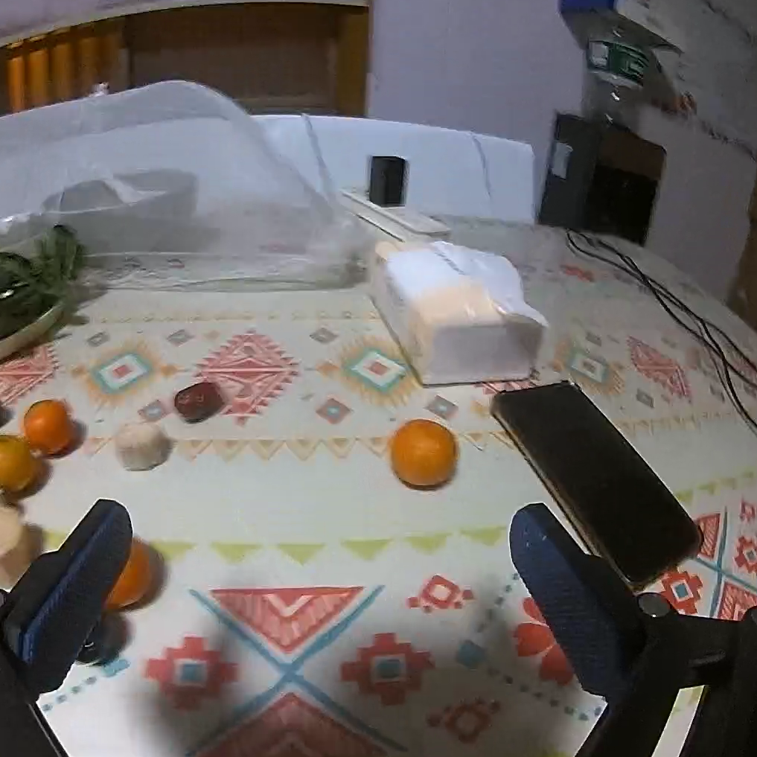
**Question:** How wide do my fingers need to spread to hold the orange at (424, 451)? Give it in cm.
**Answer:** Approx. 3.4 centimeters.

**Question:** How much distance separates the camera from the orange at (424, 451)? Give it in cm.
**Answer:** Approx. 21.9 centimeters.

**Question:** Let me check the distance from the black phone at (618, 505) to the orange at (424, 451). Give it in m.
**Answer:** Approx. 0.117 meters.

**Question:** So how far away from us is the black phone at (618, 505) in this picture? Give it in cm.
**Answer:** Approx. 20.3 centimeters.

